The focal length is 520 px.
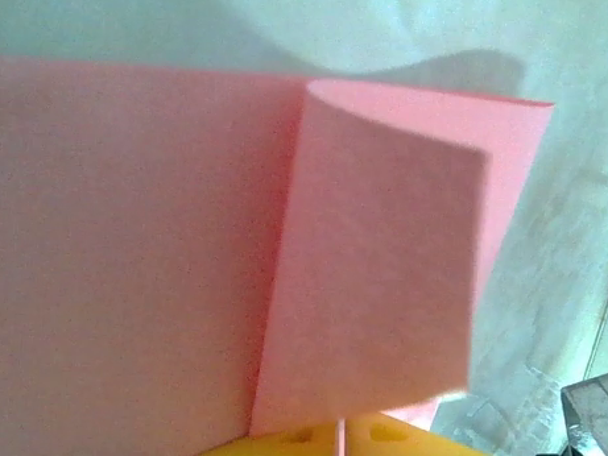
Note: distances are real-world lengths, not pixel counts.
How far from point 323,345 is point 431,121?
38 millimetres

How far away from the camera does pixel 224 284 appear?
65mm

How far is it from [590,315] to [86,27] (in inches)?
11.48

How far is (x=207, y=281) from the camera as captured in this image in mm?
63

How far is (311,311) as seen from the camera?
3.00 inches

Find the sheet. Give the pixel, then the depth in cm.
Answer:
[110,281], 5.3 cm

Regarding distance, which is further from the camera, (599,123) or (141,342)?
(599,123)

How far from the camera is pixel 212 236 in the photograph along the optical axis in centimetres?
6.1

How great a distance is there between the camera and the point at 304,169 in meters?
0.067

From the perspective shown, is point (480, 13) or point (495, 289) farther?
point (495, 289)

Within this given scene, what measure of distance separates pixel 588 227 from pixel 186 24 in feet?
0.618

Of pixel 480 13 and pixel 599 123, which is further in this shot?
pixel 599 123

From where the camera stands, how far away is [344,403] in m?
0.081

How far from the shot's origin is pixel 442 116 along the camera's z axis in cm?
8.1

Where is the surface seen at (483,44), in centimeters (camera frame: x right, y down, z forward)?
(3.1, -3.2, 8.9)

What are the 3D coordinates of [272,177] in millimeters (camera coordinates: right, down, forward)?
(-4, -6, 64)

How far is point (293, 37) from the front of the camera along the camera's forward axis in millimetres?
59

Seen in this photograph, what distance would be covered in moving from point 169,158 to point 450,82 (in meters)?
0.053
